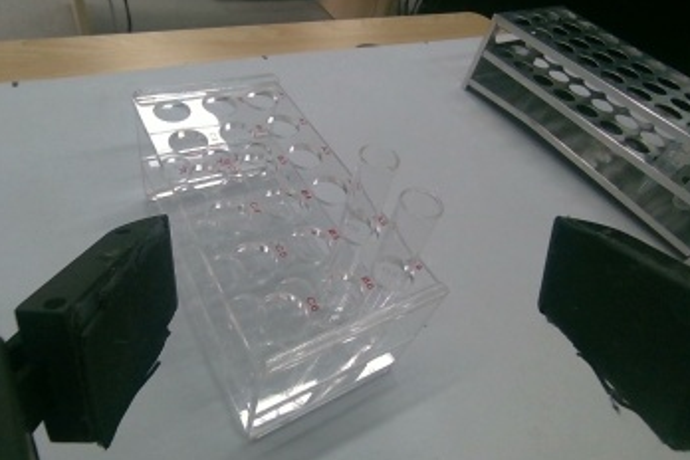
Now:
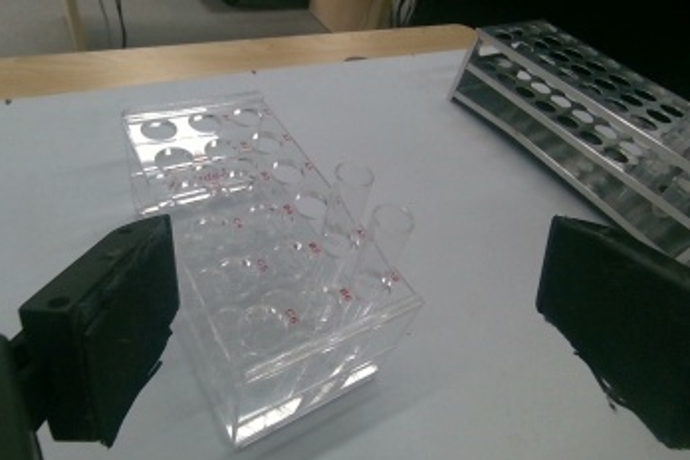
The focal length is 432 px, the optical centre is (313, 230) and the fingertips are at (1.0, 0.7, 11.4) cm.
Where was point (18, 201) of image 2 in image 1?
[26, 185]
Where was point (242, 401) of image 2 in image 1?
[260, 391]
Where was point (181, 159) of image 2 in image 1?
[194, 142]
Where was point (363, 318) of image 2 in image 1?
[385, 307]
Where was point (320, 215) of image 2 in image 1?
[339, 200]
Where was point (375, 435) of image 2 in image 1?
[392, 427]
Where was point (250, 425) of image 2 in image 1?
[265, 416]
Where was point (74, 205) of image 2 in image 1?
[83, 189]
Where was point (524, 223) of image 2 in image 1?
[540, 214]
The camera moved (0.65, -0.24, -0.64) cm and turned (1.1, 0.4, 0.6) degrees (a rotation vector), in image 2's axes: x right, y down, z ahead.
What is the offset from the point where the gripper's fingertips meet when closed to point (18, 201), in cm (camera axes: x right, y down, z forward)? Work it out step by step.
Same point in image 1: (26, 185)
Lens distortion: small
Without the rotation = (26, 185) rotated by (-1.1, -0.4, -0.6) degrees = (22, 196)
Disparity in y = 196 - 201 = -5 px, too small to triangulate
Depth by eye ≈ 25.7 cm
Right of the camera ≈ -17.7 cm
Down from the camera ≈ -1.8 cm
From the fingertips = (right, down, depth) - fingertips = (-17.7, -1.8, 25.7) - (1.0, 0.7, 11.4) = (-18.7, -2.5, 14.3) cm
Between the fingers? no
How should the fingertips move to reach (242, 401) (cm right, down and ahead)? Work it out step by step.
Same point in image 1: (260, 391)
Lens distortion: small
Without the rotation = (260, 391) rotated by (-1.1, -0.4, -0.6) degrees = (258, 401)
Disparity in x = 258 - 242 = 16 px
Pixels from centre = 258 - 313 = -55 px
Depth = (focal length * move right - pixels from centre * move ahead) / disparity = (432 * 0.65 - (-55) * (-0.64)) / 16 = (280.8 - 35.2) / 16 = 245.6 / 16 = 15.3 cm
Right of the camera = (x - centre x) * depth / focal length = (242 - 313) * 15.3 / 432 = -2.5 cm
Down from the camera = (y - centre y) * depth / focal length = (401 - 230) * 15.3 / 432 = 6.1 cm
From the fingertips = (right, down, depth) - fingertips = (-2.5, 6.1, 15.3) - (1.0, 0.7, 11.4) = (-3.5, 5.4, 3.9) cm
Between the fingers? no
